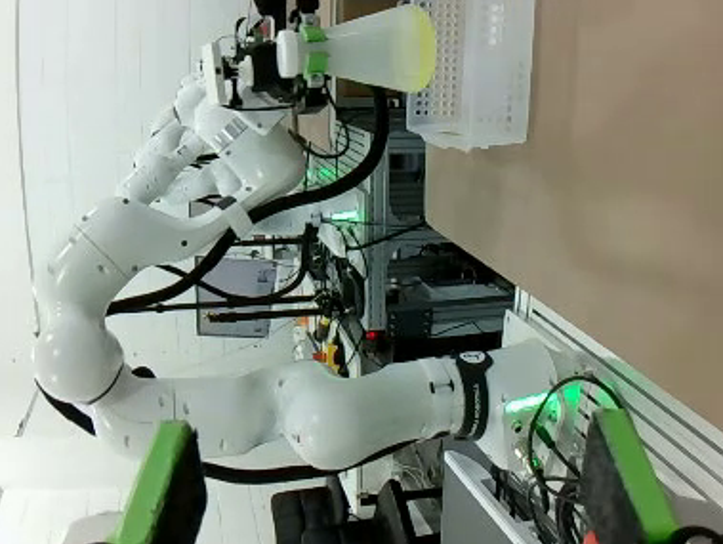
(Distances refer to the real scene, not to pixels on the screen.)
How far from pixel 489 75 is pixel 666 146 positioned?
0.251 metres

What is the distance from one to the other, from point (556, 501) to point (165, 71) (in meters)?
3.495

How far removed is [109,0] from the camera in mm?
3558

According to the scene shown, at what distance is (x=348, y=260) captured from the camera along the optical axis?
2194mm

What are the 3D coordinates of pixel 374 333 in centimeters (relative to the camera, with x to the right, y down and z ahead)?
(4.2, 19.2, 217.9)

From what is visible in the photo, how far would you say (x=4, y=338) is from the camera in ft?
12.987

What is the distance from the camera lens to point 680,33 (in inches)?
19.02

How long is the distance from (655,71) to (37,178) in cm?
390.6

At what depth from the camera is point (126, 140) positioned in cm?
382.6

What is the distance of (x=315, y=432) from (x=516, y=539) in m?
0.389

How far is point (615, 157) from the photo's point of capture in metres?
0.585

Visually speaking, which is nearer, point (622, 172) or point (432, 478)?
point (622, 172)

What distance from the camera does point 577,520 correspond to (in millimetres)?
900

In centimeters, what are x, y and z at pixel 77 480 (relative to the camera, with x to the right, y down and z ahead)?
(-150.2, 110.8, 335.9)

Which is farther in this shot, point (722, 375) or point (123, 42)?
point (123, 42)

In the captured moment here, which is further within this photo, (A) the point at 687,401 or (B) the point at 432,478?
(B) the point at 432,478

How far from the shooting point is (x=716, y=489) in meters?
0.648

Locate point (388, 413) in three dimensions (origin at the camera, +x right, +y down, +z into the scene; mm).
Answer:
(34, 181, 878)

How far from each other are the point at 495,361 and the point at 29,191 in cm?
358.7

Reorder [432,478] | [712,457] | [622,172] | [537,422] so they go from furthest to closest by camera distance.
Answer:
1. [432,478]
2. [537,422]
3. [712,457]
4. [622,172]

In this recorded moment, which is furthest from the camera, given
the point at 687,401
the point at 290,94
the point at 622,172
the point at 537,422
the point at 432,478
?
the point at 432,478

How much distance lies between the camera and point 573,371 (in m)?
0.924

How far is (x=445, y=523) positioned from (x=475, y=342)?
1152 millimetres
